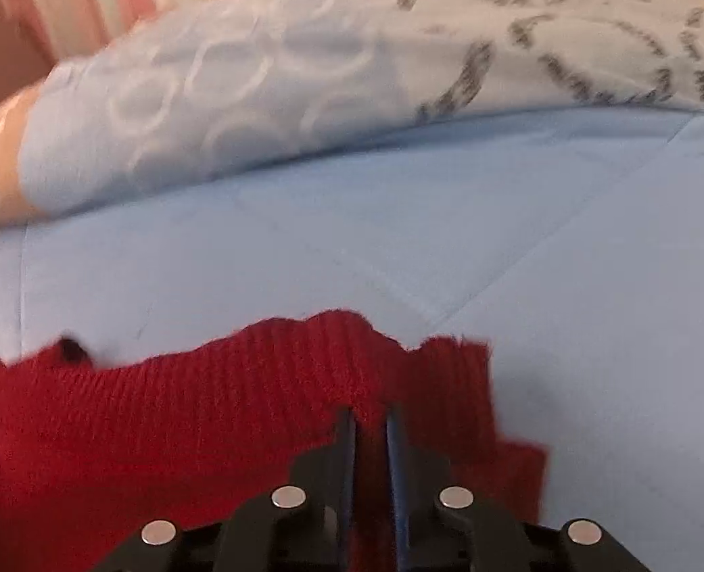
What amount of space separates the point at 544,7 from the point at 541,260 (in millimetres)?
318

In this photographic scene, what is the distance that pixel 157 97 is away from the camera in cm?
37.0

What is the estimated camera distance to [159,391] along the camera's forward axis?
17.2 centimetres

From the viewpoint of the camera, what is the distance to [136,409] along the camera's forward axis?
16.9cm

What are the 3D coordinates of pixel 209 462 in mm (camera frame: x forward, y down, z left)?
(150, 70, 58)

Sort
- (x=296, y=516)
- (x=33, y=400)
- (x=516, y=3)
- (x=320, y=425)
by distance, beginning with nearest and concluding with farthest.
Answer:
(x=296, y=516)
(x=320, y=425)
(x=33, y=400)
(x=516, y=3)

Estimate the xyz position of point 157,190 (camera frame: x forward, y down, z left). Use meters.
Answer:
(0.414, -0.106, 0.211)

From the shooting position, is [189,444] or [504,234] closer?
[189,444]

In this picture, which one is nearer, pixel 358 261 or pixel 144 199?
pixel 358 261

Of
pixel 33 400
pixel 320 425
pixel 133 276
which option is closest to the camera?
pixel 320 425

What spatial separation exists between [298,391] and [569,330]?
5.41 inches

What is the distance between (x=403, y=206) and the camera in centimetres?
29.5

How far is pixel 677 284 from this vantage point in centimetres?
19.3

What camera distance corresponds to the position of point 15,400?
0.205 metres

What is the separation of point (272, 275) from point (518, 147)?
232mm

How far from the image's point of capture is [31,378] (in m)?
0.216

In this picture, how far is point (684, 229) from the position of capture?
22.1 cm

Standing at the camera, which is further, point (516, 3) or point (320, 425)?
point (516, 3)

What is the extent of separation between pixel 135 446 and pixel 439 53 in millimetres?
354

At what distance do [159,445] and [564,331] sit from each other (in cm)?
20.0

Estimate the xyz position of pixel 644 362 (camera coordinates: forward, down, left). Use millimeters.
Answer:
(167, 35, -144)

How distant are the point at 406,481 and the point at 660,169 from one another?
34.4 centimetres

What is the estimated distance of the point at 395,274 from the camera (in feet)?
0.808
